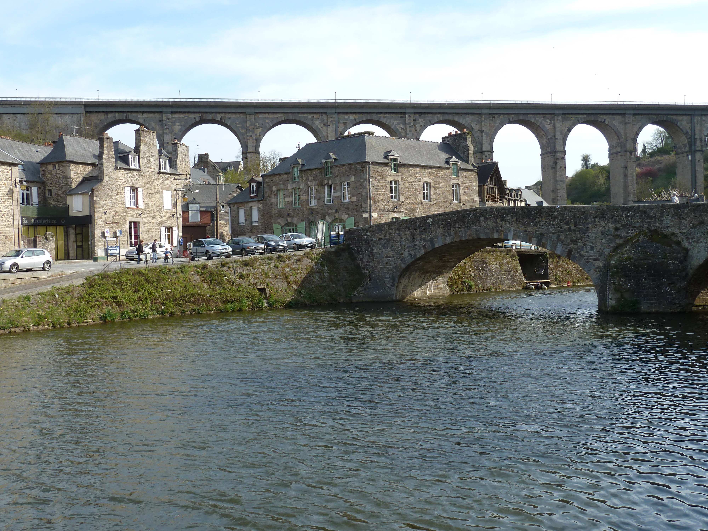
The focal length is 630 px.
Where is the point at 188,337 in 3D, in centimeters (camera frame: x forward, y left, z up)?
(1908, 502, -220)

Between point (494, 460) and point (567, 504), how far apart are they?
1.45 metres

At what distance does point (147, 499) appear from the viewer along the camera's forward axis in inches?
293

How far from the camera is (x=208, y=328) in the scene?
21.0 m

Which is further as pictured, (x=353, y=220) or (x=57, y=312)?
(x=353, y=220)

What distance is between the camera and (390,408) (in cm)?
1111

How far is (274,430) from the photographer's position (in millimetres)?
9938

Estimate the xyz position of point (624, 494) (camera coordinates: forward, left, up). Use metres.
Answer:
(7.34, -3.16, -2.67)

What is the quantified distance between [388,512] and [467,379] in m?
6.56

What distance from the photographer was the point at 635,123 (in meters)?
61.7

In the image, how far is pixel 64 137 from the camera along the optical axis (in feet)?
131

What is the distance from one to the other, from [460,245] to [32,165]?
1106 inches

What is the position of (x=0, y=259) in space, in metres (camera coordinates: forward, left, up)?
(25.12, 14.16, 0.23)

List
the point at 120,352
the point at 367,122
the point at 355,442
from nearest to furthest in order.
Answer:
the point at 355,442 < the point at 120,352 < the point at 367,122

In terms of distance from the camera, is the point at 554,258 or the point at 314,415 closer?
the point at 314,415

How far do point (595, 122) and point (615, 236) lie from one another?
4425cm

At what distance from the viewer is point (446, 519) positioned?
6.81 meters

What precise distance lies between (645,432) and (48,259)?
978 inches

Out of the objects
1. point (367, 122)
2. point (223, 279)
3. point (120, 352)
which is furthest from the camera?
point (367, 122)

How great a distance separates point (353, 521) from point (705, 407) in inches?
283

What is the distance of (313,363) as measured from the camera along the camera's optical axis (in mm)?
15148

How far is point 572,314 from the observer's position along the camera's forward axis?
922 inches
